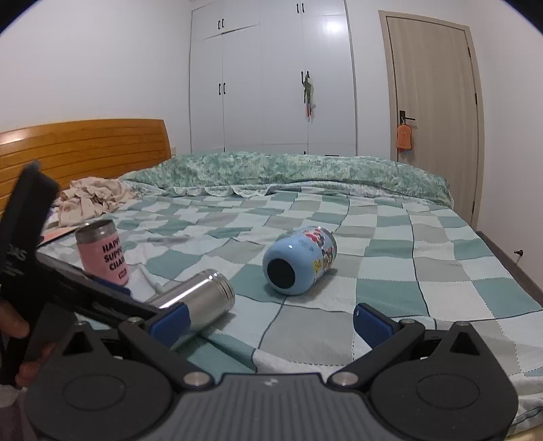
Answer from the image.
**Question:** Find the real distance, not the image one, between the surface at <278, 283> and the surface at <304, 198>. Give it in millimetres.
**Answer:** The distance is about 616 mm.

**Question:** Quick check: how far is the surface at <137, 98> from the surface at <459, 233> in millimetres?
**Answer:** Looks like 2398 mm.

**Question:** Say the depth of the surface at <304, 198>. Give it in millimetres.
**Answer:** About 912 mm from the camera.

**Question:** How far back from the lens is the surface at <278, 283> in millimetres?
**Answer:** About 349 mm from the camera.

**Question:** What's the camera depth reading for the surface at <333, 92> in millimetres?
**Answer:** About 1847 mm from the camera.

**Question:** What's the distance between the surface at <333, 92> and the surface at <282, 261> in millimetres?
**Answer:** Somewhere around 2091 mm.

